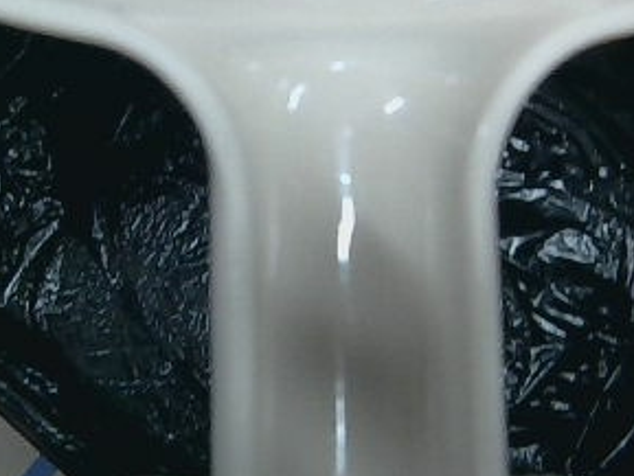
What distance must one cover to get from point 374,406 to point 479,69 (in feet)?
0.158

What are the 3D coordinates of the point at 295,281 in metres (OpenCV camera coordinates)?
(-0.003, 0.005, 0.125)

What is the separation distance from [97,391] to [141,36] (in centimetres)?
24.7

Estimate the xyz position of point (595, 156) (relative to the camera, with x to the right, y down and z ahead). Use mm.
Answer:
(102, -30, 382)

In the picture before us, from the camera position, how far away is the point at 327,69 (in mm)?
136

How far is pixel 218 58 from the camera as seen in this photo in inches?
5.23

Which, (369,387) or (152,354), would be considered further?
(152,354)

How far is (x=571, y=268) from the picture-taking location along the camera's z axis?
1.224 feet

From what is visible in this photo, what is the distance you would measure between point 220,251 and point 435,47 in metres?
0.041

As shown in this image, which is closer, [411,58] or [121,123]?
[411,58]

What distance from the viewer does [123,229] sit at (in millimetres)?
381

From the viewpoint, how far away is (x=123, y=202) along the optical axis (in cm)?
38.5

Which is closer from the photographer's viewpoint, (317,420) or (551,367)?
(317,420)

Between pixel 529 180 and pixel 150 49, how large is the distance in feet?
0.904

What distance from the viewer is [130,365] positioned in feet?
1.187

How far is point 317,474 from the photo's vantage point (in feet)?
0.387

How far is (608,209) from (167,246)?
162mm

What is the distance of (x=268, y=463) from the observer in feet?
0.388

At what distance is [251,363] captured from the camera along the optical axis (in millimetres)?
122

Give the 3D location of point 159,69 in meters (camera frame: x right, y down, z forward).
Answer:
(-0.021, -0.022, 0.131)

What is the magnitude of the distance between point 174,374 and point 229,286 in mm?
243
